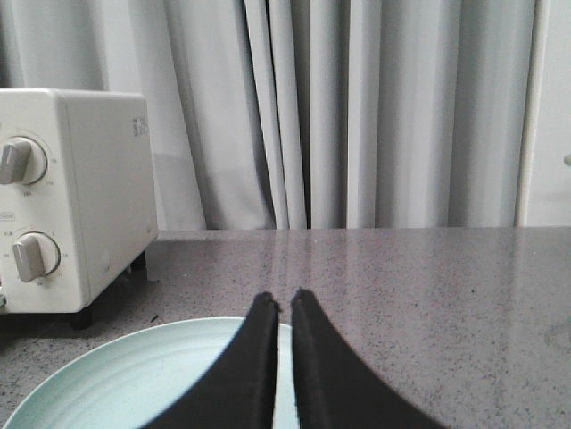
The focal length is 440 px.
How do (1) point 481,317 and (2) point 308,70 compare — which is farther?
(2) point 308,70

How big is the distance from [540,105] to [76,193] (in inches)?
24.97

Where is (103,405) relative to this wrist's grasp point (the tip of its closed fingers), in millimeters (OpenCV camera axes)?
(-120, 97, 166)

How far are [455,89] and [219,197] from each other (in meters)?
0.410

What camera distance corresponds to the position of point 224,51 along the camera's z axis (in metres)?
0.676

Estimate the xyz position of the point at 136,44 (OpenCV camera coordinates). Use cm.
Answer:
(-22.0, -23.2, 63.7)

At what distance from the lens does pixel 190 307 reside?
0.425 m

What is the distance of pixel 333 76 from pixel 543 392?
19.92 inches

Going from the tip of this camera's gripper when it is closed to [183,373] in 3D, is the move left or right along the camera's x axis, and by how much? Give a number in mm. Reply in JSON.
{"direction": "left", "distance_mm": 76}

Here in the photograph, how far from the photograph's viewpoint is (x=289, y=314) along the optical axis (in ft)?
0.335

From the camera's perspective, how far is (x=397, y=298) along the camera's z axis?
0.437 metres

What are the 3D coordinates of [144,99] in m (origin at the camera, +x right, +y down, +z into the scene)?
(-0.166, -0.120, 0.502)

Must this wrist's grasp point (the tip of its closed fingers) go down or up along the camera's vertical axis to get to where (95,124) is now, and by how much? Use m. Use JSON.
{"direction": "up", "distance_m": 0.101}

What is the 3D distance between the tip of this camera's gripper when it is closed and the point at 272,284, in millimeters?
363

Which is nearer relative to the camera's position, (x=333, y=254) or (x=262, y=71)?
(x=333, y=254)

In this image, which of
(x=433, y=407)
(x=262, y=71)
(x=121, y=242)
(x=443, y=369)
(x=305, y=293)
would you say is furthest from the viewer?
(x=262, y=71)

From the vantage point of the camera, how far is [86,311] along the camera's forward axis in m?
0.384

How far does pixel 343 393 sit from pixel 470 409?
10.00 inches

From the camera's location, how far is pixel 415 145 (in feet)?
2.261

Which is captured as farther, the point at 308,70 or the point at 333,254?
the point at 308,70

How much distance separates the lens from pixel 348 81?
0.692 metres

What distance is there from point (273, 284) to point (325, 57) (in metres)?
0.365

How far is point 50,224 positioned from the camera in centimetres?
34.0

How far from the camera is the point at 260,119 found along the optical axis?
2.209 feet

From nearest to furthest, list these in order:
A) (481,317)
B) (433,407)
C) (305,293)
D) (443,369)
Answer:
1. (305,293)
2. (433,407)
3. (443,369)
4. (481,317)

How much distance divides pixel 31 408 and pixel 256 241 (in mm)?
389

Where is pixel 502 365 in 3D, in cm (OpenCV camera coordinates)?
(15.7, 11.8, 32.3)
